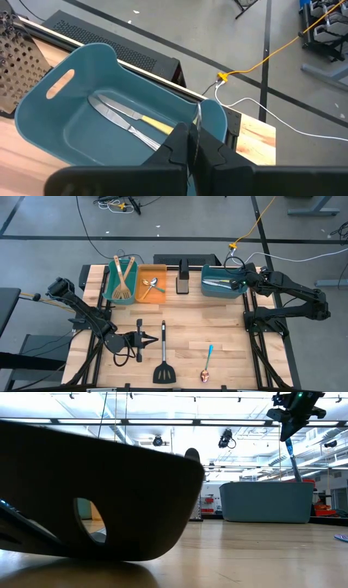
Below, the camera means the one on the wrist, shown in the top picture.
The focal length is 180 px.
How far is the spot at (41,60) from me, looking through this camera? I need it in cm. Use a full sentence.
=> The z-distance from the camera to the spot at (41,60) is 33.5 cm.
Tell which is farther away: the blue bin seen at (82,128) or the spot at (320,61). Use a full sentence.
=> Comparing how far the blue bin seen at (82,128) and the spot at (320,61) are from the camera, the farther is the spot at (320,61).
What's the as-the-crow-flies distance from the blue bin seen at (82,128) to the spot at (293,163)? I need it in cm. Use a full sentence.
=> The Euclidean distance from the blue bin seen at (82,128) to the spot at (293,163) measures 168.8 cm.
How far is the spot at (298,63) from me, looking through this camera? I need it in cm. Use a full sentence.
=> The range from the camera to the spot at (298,63) is 213.2 cm.
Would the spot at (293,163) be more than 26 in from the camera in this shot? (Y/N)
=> Y.
